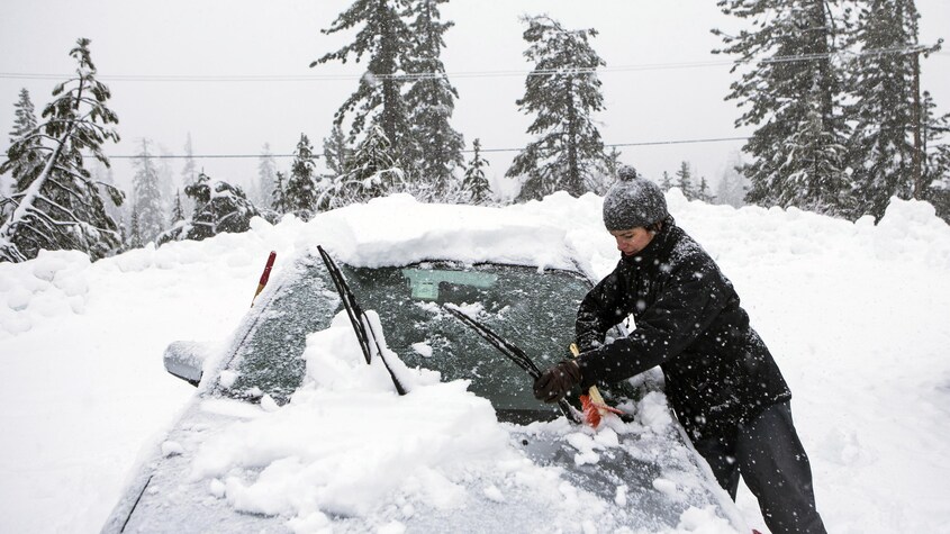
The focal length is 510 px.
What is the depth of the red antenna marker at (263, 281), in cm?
276.2
